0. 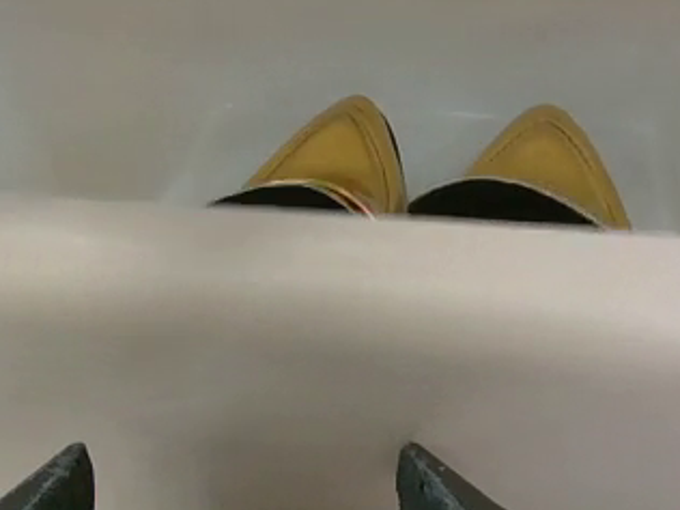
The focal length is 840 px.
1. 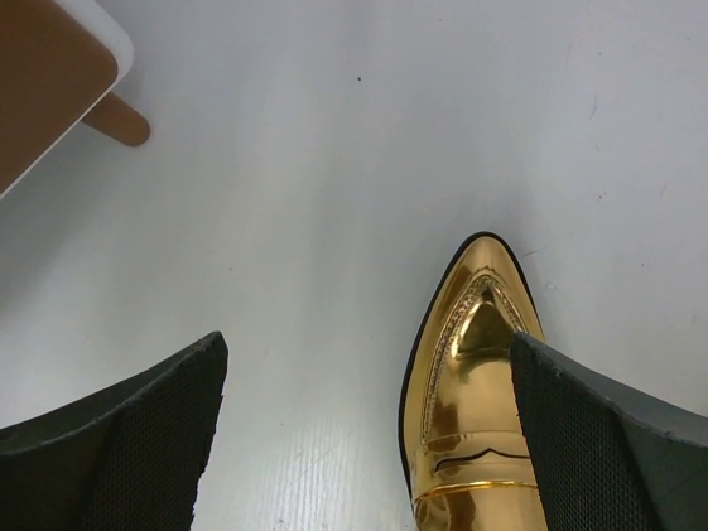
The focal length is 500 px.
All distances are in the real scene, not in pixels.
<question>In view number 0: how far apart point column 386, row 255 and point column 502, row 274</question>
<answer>1.8 centimeters</answer>
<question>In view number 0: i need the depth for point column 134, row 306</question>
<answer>13.5 centimeters</answer>
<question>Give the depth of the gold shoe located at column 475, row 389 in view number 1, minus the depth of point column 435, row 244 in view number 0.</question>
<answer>14.8 centimeters</answer>
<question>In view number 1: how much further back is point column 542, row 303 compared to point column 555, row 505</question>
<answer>22.3 centimeters</answer>
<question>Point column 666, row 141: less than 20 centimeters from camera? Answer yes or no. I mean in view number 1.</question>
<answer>no</answer>
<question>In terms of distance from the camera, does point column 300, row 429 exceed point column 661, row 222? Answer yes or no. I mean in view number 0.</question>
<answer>no</answer>
